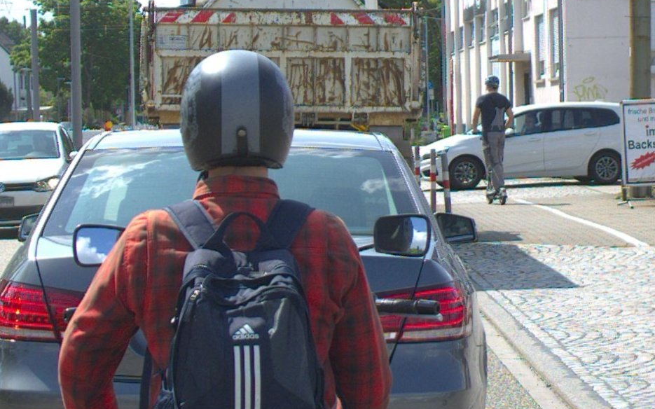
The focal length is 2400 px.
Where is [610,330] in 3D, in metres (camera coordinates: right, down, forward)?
(1.93, 0.86, 16.41)

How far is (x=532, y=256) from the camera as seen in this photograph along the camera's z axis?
24385 millimetres

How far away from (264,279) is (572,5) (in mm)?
47666

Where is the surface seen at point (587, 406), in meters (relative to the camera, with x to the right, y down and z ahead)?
(1.38, 1.07, 12.77)

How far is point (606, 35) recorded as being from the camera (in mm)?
49523

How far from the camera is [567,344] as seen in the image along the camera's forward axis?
1552 cm

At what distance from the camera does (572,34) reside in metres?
52.6

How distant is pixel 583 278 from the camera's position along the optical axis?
69.9ft

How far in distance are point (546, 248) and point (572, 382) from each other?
457 inches

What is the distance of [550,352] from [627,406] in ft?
9.38

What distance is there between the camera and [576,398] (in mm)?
13159

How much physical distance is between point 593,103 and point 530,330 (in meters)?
30.2

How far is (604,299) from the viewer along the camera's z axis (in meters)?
18.9

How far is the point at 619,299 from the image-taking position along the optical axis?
18888mm

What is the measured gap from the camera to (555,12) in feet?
183

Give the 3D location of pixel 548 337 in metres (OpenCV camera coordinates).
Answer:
(1.49, 0.89, 16.19)
